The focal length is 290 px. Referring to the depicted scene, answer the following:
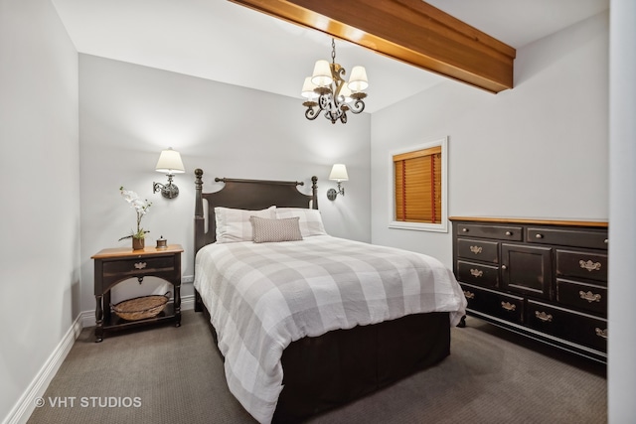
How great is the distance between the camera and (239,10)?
2.26 m

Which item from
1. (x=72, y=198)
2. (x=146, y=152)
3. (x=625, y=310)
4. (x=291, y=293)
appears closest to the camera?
(x=625, y=310)

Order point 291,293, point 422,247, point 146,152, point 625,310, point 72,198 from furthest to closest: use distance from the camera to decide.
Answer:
point 422,247, point 146,152, point 72,198, point 291,293, point 625,310

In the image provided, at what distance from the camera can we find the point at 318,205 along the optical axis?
13.9 feet

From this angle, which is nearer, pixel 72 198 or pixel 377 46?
pixel 377 46

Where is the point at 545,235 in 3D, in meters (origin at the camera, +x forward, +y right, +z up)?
(2.26, 1.74, -0.18)

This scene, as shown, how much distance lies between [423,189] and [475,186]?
29.9 inches

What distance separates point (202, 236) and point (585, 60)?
3874mm

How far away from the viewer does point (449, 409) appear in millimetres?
1644

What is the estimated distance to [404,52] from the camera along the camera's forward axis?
2215 millimetres

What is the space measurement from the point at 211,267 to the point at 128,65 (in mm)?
2371

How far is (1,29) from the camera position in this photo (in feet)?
4.91

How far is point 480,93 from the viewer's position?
10.4ft

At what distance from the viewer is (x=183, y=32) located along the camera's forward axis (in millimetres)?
2561

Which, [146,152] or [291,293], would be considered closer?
[291,293]

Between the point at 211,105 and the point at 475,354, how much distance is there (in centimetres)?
363

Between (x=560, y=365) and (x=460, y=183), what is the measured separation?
193 centimetres

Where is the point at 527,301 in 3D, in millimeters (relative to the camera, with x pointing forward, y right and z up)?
(2361, 1676, -717)

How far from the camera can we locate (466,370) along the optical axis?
2.03m

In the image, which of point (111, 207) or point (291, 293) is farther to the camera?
point (111, 207)

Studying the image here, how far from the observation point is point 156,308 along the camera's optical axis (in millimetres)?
2738

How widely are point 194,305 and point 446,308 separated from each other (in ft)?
8.70

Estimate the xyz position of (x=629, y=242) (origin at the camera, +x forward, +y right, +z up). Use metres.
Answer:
(0.34, 0.36, -0.04)
